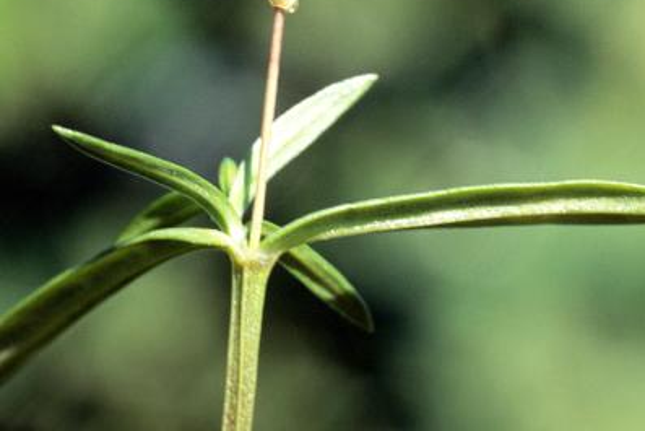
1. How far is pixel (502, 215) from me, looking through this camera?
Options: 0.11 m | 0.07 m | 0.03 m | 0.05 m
0.11 m
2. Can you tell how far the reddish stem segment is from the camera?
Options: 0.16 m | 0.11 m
0.11 m
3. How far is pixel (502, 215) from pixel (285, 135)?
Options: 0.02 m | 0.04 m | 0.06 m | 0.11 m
0.02 m
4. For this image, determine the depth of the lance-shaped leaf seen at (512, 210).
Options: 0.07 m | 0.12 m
0.12 m
